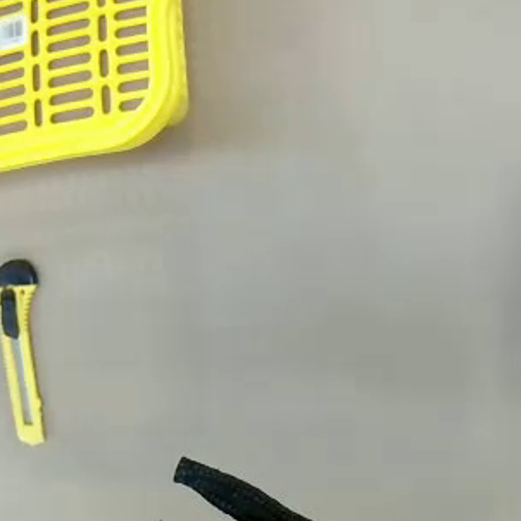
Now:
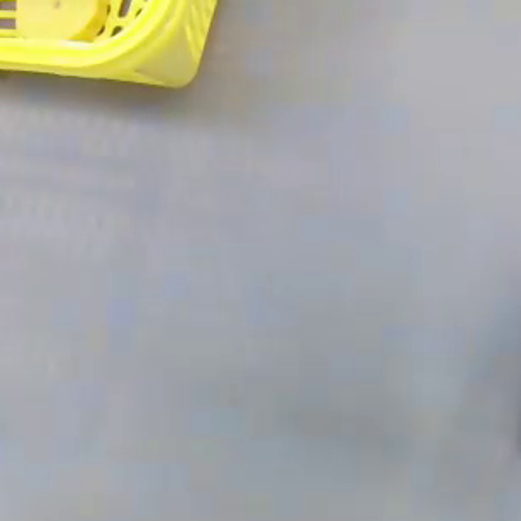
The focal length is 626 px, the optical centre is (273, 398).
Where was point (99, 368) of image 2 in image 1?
[184, 383]
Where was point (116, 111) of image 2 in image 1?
[128, 160]
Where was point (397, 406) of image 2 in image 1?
[450, 338]
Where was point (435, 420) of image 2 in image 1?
[486, 340]
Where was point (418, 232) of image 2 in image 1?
[421, 183]
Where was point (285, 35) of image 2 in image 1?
[252, 49]
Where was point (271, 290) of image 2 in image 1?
[312, 272]
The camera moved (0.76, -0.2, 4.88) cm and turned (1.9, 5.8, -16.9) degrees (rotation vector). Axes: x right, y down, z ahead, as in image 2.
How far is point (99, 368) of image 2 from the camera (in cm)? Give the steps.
Same point in image 1: (184, 383)
Lens distortion: too large to triangulate
Estimated depth ~ 39.8 cm
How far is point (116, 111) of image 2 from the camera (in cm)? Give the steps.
Same point in image 1: (128, 160)
Lens distortion: too large to triangulate
Estimated depth ~ 35.6 cm
